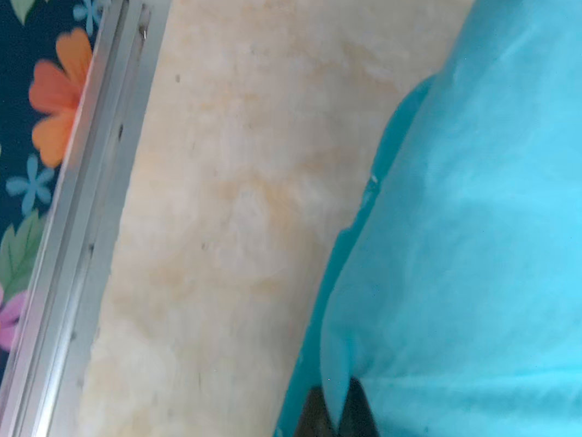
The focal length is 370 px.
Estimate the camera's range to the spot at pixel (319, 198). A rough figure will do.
22 centimeters
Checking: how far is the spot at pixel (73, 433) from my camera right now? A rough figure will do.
24 centimeters
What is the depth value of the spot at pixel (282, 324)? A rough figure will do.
22 centimeters
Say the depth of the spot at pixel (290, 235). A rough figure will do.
22 centimeters
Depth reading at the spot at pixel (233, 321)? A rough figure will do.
23 centimeters
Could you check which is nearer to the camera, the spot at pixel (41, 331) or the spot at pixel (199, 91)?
the spot at pixel (199, 91)
